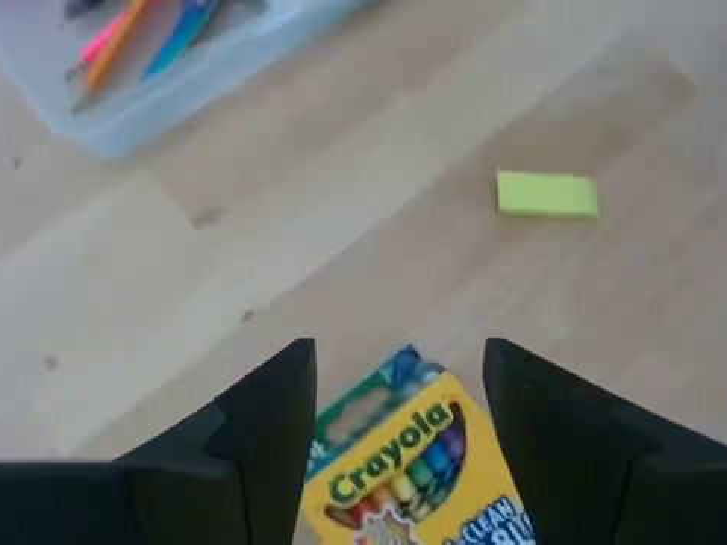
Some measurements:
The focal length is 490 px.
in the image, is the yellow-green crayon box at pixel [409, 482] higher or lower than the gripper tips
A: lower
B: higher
A
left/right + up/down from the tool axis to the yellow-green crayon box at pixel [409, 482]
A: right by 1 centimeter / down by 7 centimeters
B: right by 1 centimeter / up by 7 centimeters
A
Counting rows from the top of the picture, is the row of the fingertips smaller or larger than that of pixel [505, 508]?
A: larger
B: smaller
B
